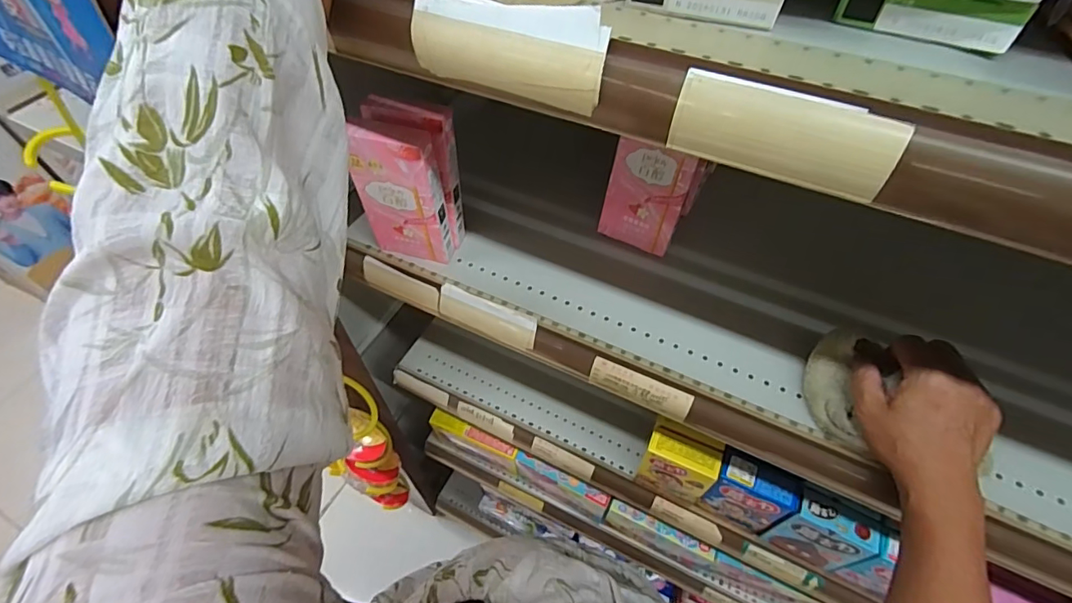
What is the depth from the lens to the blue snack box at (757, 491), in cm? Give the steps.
Opposite edges: (719, 472), (798, 512)
Actual span across the view ≈ 11.2 cm
Span in the image = √((798 − 719)² + (512 − 472)²) = 89 px
Focal length ≈ 490 px
Distance from the camera = focal length × actual span / span in the image = 490 × 11.2 / 89 = 61.7 cm
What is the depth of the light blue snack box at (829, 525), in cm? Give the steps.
Opposite edges: (761, 538), (882, 535)
Actual span across the view ≈ 14.7 cm
Span in the image = √((882 − 761)² + (538 − 535)²) = 121 px
Distance from the camera = focal length × actual span / span in the image = 490 × 14.7 / 121 = 59.5 cm
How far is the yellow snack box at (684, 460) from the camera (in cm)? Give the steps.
Opposite edges: (646, 449), (719, 479)
Actual span across the view ≈ 10.4 cm
Span in the image = √((719 − 646)² + (479 − 449)²) = 79 px
Distance from the camera = focal length × actual span / span in the image = 490 × 10.4 / 79 = 64.5 cm
